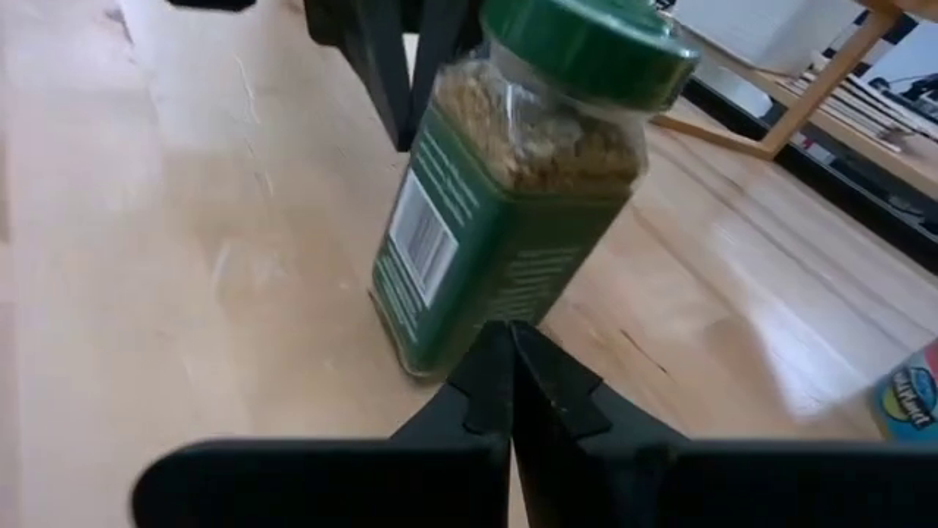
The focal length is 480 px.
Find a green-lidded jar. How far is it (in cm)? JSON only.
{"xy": [529, 159], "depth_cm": 9.3}
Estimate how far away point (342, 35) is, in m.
0.17
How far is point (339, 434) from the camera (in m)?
0.12
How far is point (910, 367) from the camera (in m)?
0.21
